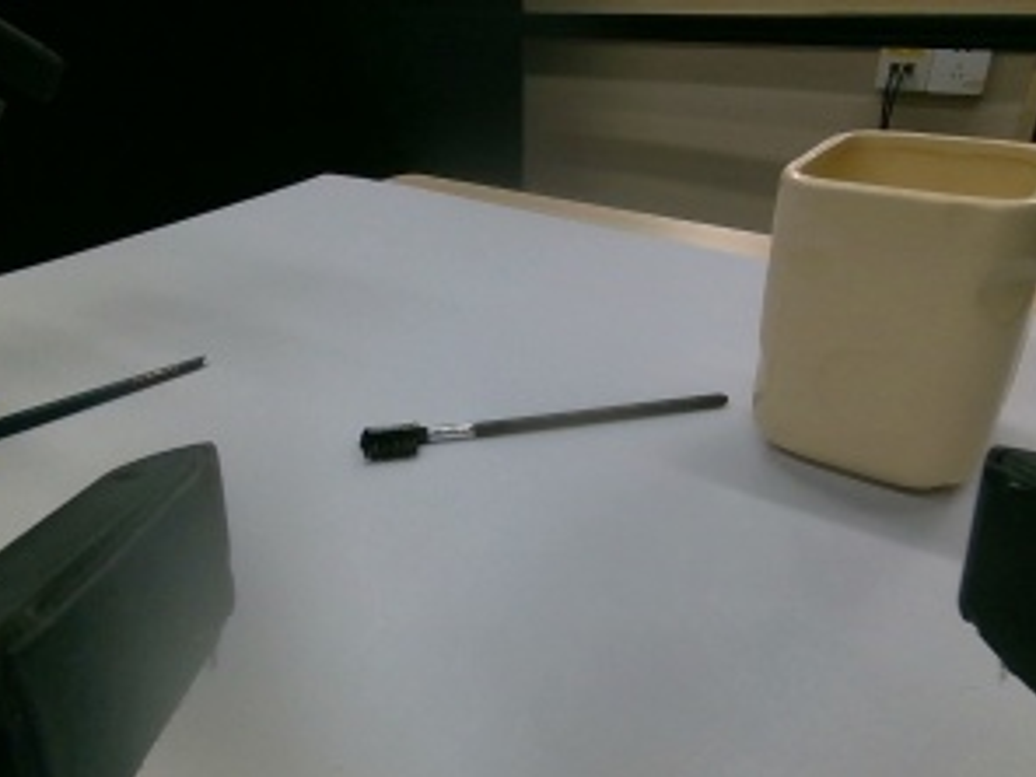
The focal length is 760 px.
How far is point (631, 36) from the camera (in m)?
1.195
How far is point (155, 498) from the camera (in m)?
0.073
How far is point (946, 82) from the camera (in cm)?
125.3
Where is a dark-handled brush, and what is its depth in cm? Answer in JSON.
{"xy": [8, 421], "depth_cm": 35.5}
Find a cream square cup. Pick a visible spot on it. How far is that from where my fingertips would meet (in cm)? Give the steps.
Where the fingertips would meet: pixel (584, 462), depth ~ 11.2 cm
Cream square cup: pixel (908, 306), depth ~ 24.1 cm
Forward = object depth - fingertip depth = 24.1 - 11.2 = 12.9 cm
Right of the fingertips ~ 11.4 cm
Down from the fingertips ~ -4.2 cm
Total distance = sqrt(forward**2 + right**2 + down**2) = sqrt(12.9**2 + 11.4**2 + (-4.2)**2) = 17.7 cm
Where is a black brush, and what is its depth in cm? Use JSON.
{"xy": [554, 421], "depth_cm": 33.2}
